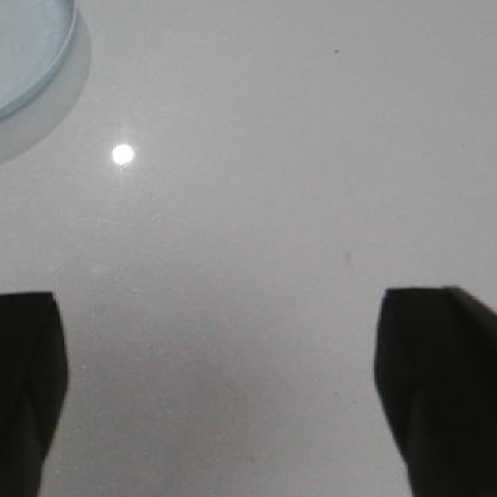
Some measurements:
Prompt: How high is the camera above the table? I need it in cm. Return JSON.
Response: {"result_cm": 36}

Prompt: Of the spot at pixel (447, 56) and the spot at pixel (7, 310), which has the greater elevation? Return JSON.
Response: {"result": "spot at pixel (7, 310)"}

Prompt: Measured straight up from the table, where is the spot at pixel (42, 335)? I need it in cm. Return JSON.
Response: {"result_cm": 27}

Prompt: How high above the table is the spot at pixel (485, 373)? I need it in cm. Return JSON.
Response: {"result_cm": 27}

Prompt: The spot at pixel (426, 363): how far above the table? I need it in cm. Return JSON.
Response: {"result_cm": 27}

